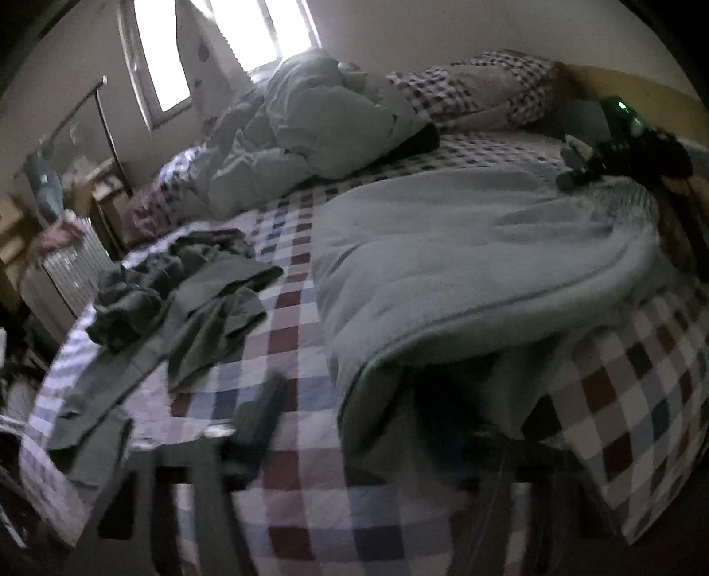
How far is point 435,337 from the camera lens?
8.0 cm

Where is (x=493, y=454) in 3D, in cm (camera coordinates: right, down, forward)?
(4.2, 4.3, 6.4)

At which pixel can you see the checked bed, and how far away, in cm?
(310, 443), 14.8 cm

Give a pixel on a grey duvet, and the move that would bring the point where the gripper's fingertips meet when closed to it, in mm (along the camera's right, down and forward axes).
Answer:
(310, 129), offset (-76, -391, 325)

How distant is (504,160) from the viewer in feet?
1.498

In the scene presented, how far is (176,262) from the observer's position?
332 millimetres

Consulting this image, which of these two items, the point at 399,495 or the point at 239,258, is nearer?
the point at 399,495

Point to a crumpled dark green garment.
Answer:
[177, 301]

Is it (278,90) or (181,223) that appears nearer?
(278,90)

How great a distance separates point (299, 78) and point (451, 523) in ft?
2.294

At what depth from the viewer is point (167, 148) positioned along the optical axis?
1006mm

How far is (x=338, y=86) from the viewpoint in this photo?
1.397 feet

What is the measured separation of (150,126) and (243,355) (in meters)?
1.560

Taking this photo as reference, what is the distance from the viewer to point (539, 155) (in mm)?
463

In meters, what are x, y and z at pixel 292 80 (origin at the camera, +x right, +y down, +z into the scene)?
(-0.126, -0.503, 0.437)

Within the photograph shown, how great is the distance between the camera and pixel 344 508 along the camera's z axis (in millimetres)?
120

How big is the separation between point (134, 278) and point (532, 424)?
460 millimetres

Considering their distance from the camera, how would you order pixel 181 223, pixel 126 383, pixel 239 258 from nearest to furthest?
pixel 126 383 < pixel 239 258 < pixel 181 223

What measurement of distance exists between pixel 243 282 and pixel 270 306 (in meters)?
0.061

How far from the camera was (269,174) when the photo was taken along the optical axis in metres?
0.509

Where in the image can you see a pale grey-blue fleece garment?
(465, 257)
